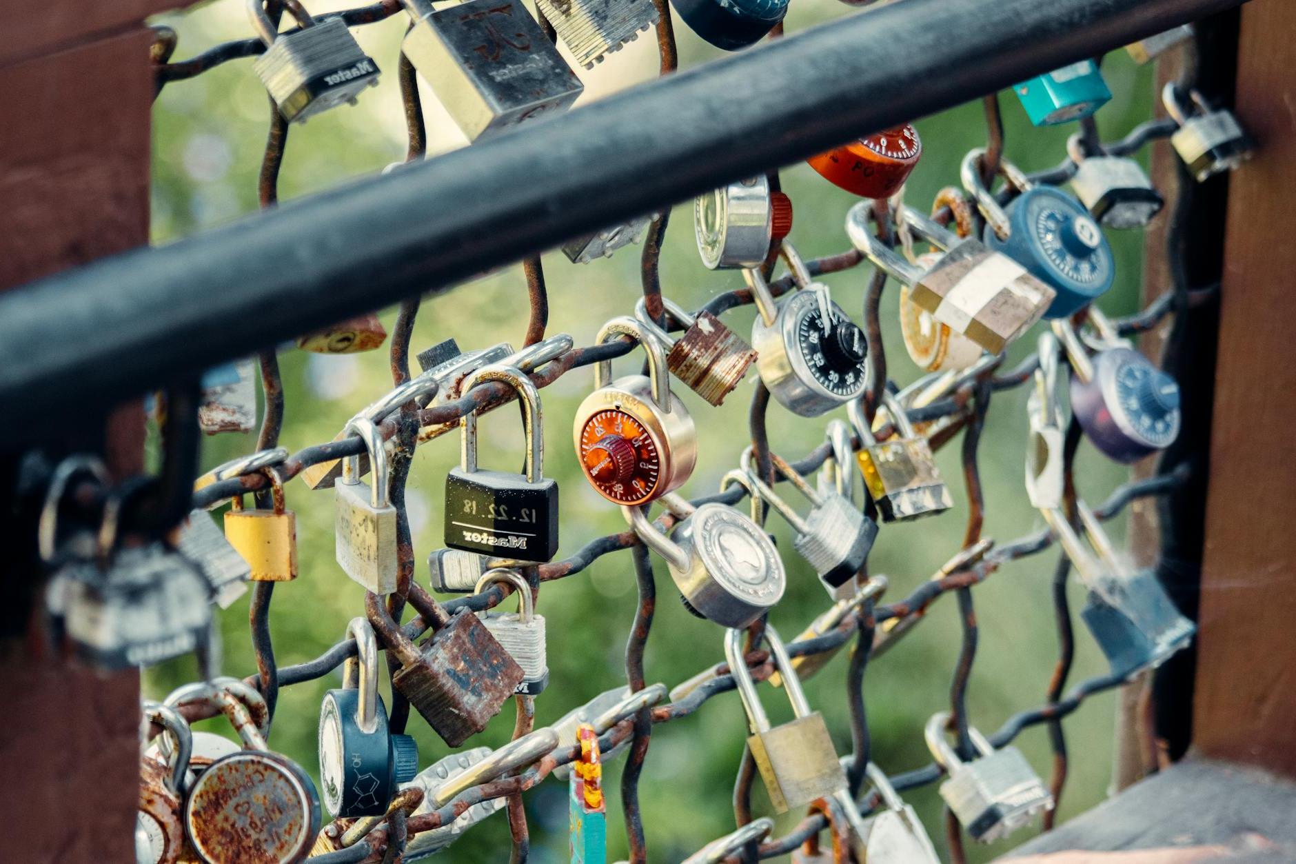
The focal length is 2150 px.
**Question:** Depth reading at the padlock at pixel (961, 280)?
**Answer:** Approximately 917 mm.

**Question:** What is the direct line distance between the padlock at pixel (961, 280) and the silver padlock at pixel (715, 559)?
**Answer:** It comes to 174 mm.

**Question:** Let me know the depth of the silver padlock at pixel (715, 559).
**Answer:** The depth is 840 mm.

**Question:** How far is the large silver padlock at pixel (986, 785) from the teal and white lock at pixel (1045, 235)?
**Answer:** Straight line: 247 mm.

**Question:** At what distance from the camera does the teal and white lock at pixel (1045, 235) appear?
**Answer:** It's roughly 955 mm from the lens.

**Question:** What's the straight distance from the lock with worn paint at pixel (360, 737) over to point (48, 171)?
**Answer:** About 283 mm, straight-line.

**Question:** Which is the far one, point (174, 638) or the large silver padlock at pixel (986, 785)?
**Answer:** The large silver padlock at pixel (986, 785) is farther.

